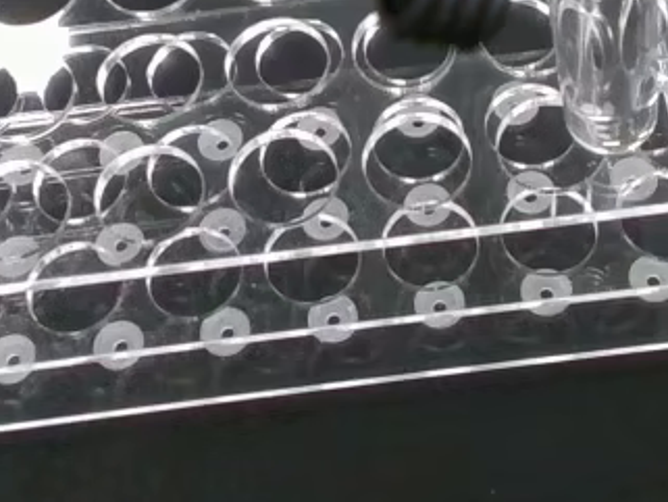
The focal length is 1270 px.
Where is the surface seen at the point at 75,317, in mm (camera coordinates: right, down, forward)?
(-57, 14, 287)

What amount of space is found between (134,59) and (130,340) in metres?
0.062

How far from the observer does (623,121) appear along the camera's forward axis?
0.899 feet

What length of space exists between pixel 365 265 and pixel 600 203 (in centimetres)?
5.4

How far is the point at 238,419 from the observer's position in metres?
0.277

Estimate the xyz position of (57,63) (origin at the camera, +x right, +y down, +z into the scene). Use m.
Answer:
(-0.058, -0.040, 0.270)

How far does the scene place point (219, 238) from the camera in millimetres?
278

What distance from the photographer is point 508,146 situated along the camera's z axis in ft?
0.913

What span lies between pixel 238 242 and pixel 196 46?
0.044m

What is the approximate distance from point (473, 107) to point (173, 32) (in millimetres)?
67

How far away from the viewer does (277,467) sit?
27.2 centimetres

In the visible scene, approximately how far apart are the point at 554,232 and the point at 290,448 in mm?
74

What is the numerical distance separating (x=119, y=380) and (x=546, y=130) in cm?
10.8

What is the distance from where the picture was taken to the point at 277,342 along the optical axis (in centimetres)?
28.3

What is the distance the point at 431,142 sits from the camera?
0.917ft

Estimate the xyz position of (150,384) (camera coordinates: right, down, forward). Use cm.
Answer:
(-4.0, 2.9, 28.2)

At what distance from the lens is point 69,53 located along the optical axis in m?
0.268

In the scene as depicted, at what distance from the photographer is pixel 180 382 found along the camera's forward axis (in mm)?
282
